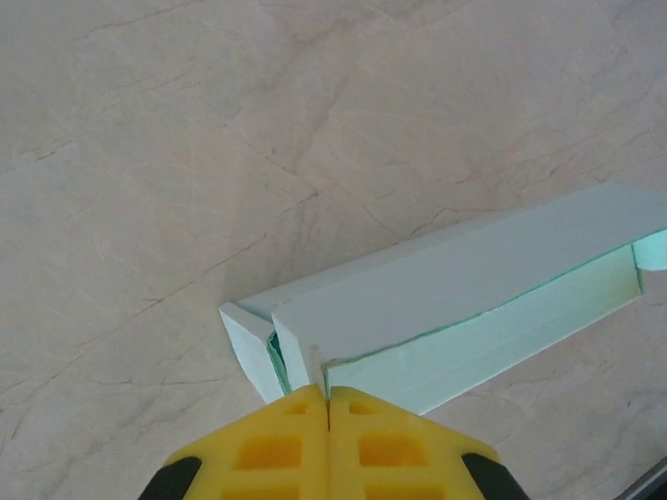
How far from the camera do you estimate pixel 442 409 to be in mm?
254

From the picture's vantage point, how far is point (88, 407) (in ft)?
0.60

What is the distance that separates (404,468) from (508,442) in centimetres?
25.6

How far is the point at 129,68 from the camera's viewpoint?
192mm

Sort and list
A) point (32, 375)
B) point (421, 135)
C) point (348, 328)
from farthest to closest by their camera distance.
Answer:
point (421, 135)
point (32, 375)
point (348, 328)

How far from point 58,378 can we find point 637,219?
232 mm

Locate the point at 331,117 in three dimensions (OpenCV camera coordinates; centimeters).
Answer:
(-0.1, -7.3, 23.0)

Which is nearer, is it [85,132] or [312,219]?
[85,132]

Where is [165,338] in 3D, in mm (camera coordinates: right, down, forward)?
(-80, 42, 197)

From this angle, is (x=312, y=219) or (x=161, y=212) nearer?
(x=161, y=212)

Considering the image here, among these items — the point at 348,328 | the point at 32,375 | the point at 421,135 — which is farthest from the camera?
the point at 421,135

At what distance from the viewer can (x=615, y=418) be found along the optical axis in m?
0.31

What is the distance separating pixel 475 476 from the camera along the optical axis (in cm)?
5.7

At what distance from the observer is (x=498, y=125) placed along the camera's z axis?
0.27 meters

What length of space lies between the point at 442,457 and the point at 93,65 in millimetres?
211

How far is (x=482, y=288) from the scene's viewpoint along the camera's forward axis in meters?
0.10

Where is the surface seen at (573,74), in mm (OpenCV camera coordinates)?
(171, -125, 298)

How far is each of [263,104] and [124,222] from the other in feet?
0.30

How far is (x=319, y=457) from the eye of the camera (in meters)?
0.06

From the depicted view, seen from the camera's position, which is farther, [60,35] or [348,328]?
[60,35]

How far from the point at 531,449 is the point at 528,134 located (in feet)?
0.70

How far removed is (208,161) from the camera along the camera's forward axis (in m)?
0.20

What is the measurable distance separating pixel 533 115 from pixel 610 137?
7.6 cm
